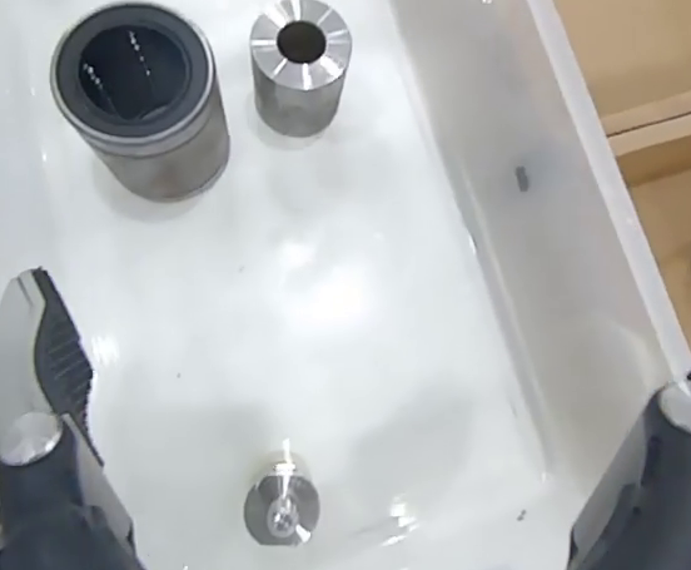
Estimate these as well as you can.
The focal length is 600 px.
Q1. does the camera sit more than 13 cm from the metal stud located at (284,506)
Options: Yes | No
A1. Yes

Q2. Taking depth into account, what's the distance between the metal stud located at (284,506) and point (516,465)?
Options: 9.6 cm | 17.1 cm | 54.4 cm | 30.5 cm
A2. 9.6 cm

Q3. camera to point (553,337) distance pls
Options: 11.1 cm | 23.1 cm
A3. 23.1 cm

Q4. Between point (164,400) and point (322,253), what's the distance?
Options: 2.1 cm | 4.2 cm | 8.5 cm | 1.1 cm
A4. 8.5 cm

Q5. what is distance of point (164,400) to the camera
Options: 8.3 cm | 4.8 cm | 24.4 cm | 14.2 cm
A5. 24.4 cm

